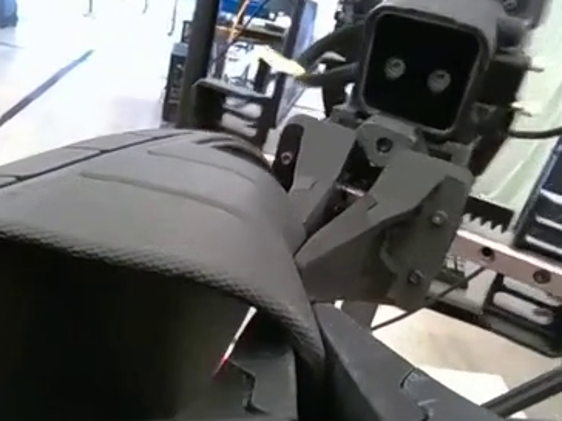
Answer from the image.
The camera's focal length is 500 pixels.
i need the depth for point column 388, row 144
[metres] Approx. 0.189 metres
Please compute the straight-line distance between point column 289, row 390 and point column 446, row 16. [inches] Approx. 6.2 inches
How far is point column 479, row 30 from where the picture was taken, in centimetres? Approx. 18.0 centimetres
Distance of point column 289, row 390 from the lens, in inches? Approx. 2.6 inches
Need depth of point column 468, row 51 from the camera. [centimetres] Approx. 18.4 centimetres
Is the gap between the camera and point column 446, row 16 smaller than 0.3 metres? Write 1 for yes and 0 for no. 1
